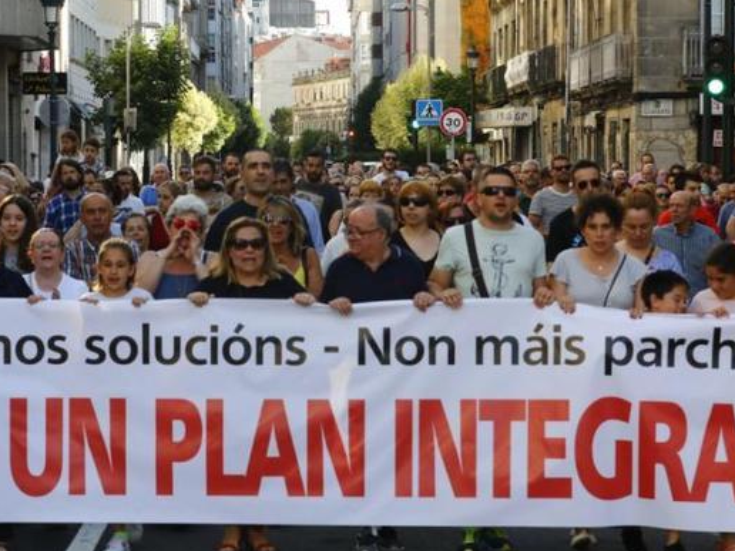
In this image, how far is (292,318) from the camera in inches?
373

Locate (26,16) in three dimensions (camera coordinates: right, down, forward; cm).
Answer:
(-757, -576, 4581)

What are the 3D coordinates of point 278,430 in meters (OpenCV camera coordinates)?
(-0.41, 0.71, 9.49)

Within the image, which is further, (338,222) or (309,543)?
(338,222)

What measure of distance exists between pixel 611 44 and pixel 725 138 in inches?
898

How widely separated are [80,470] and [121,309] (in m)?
0.76

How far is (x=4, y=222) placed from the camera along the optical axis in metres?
11.2

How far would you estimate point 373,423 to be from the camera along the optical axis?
9464mm

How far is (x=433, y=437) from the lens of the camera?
31.0ft

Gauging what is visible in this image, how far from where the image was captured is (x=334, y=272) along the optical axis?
31.9 feet

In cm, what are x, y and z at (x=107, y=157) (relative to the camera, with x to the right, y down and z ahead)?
(-836, -380, 6654)

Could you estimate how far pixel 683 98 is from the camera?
46287 millimetres

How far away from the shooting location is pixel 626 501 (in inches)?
369

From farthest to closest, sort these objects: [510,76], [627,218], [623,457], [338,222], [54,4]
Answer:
1. [510,76]
2. [54,4]
3. [338,222]
4. [627,218]
5. [623,457]

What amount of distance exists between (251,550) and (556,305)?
1782 mm

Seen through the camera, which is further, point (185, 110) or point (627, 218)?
point (185, 110)

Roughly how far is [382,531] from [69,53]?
53038 mm

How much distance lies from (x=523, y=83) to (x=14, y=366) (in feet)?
179

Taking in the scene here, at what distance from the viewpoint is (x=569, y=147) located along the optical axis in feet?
184

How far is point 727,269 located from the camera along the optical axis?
32.3 feet

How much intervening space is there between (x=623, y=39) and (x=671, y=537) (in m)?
38.9

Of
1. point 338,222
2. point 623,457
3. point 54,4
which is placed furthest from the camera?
point 54,4
